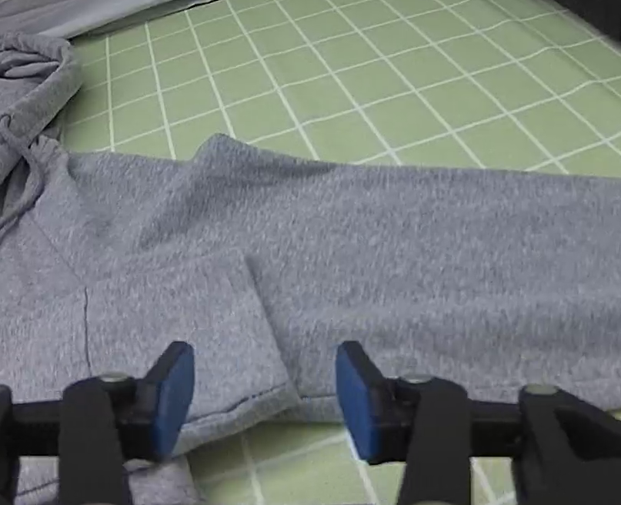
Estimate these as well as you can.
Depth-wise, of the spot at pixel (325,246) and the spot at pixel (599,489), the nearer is the spot at pixel (599,489).
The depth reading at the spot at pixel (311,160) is 11.6 in.
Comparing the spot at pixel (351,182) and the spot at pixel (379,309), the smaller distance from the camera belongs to the spot at pixel (379,309).
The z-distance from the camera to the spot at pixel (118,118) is 14.6 in.
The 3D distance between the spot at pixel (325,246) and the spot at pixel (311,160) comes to 2.1 in.
